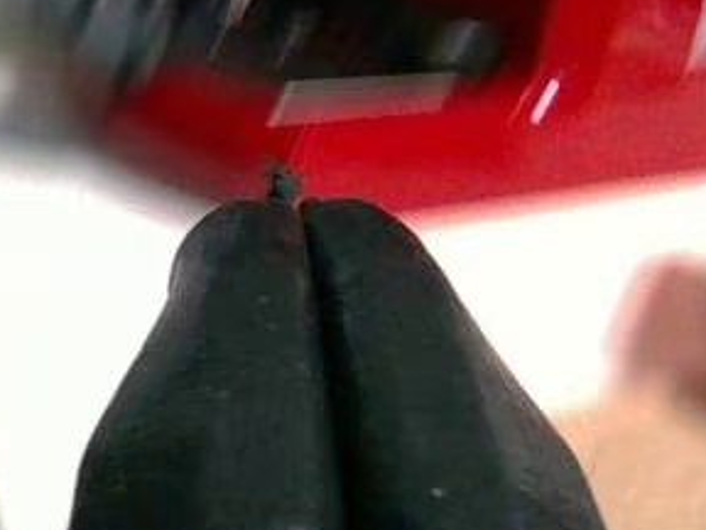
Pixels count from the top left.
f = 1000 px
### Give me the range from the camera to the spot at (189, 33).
About 0.314 m

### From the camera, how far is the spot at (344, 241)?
About 0.084 m

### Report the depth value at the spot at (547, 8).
About 0.354 m

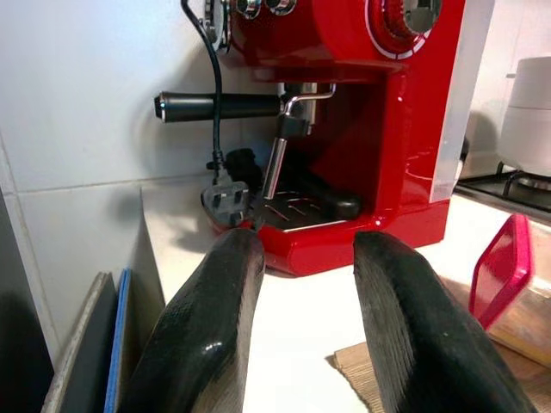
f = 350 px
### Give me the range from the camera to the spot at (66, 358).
About 0.329 m

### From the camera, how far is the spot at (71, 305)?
About 0.488 m

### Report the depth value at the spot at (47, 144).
About 0.417 m

